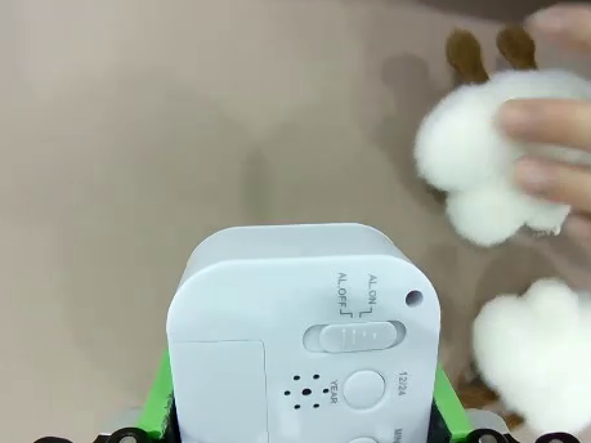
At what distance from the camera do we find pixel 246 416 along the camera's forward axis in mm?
105

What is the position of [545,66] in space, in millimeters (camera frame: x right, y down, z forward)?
(131, -83, 213)

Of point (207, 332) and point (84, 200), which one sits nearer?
point (207, 332)

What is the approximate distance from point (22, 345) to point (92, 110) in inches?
4.99

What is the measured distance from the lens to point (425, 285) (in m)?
0.10

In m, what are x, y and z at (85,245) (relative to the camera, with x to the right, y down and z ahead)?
(-0.100, 0.010, 0.208)

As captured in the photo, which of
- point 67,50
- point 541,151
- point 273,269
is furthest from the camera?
point 67,50

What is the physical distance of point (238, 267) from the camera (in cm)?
10.1

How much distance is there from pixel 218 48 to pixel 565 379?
0.22 metres

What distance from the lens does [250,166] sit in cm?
20.9

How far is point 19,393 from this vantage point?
212 millimetres

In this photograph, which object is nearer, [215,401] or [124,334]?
[215,401]

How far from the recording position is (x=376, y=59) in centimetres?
20.8

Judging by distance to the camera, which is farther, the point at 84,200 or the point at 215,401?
the point at 84,200

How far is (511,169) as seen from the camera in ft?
0.58

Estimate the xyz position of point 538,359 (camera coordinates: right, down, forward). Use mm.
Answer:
(111, 61, 186)

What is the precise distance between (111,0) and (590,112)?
209 mm

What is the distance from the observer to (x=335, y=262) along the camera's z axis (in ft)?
0.33

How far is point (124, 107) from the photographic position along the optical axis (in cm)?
20.3

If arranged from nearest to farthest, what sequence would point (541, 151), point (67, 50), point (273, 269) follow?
1. point (273, 269)
2. point (541, 151)
3. point (67, 50)

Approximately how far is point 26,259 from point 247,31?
154 millimetres

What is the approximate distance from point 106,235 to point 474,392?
7.93 inches
